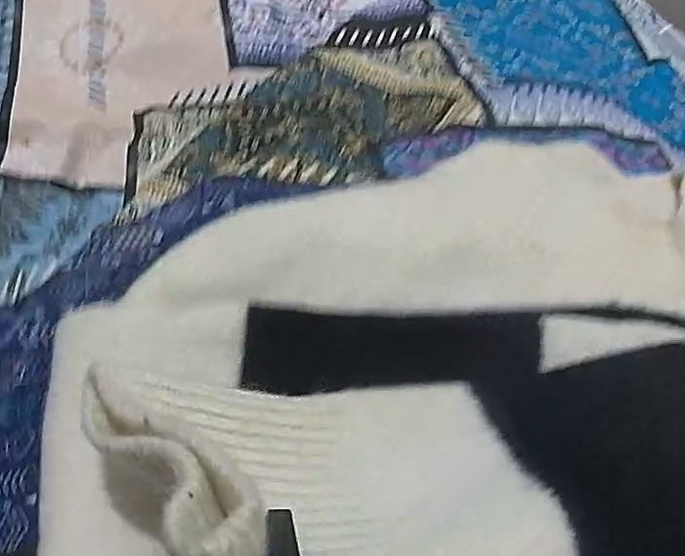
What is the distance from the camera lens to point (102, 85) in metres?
0.418

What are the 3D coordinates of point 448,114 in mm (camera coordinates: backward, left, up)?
(-350, -65, 99)

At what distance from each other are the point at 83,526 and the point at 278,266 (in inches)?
4.32

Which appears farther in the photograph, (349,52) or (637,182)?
(349,52)

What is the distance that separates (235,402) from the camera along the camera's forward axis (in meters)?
0.166

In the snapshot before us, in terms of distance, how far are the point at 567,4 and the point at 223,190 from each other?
0.456 metres

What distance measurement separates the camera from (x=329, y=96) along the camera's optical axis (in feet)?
1.288

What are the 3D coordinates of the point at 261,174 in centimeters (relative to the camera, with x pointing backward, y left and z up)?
(-28.9, 3.8, 5.1)

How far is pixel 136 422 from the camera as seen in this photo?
13.8 centimetres

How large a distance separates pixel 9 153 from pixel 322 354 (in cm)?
27.9

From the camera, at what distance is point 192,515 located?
0.102 metres

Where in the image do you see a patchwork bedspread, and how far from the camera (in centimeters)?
[0,220], 31.9 centimeters

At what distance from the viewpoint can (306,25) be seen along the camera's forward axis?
0.451 m

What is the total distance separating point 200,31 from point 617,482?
425mm

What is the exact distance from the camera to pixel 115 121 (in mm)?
402

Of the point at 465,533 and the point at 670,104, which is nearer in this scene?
the point at 465,533

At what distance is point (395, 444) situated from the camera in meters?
0.158

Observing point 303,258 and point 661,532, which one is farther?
point 303,258
